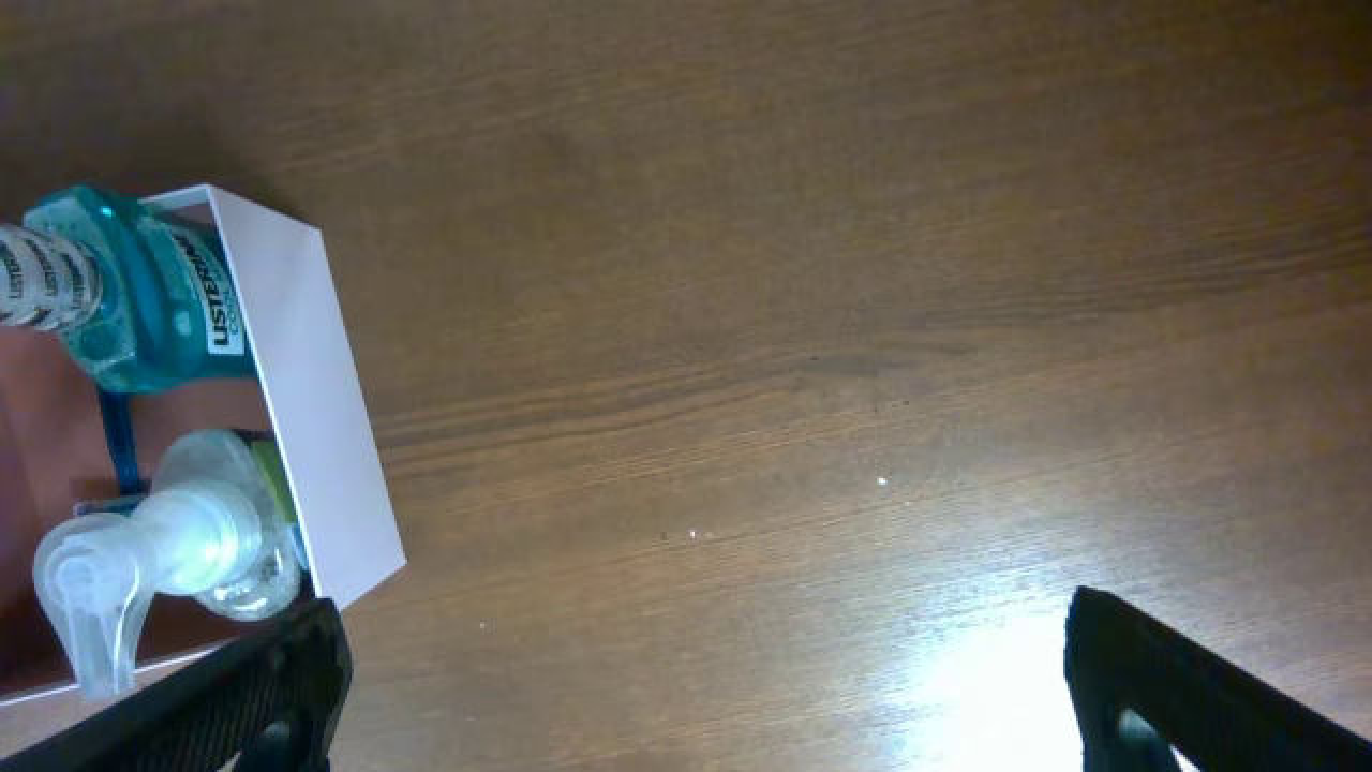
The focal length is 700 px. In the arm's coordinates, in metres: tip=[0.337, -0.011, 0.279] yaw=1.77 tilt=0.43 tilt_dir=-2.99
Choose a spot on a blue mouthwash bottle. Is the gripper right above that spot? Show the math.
Blue mouthwash bottle: at (116, 281)
Where the gripper would land: (671, 450)
Gap right in the picture ≈ -0.198 m
Gap up in the picture ≈ 0.072 m
Picture right, in the arm's axes = (cos(yaw), sin(yaw)) = (cos(1.77), sin(1.77)) = (-0.198, 0.980)
Picture up, in the arm's axes = (-sin(yaw), cos(yaw)) = (-0.980, -0.198)
Move = gap right * picture right + gap up * picture up = -0.198 * (-0.198, 0.980) + 0.072 * (-0.980, -0.198) = (-0.031, -0.208) m
Goal = tip + move = (0.337, -0.011) + (-0.031, -0.208) = (0.306, -0.219) m
Distance to move = sqrt((-0.031)^2 + (-0.208)^2) = 0.210 m
Lined up (within 0.02 m)? 0.210 >= 0.02, so no
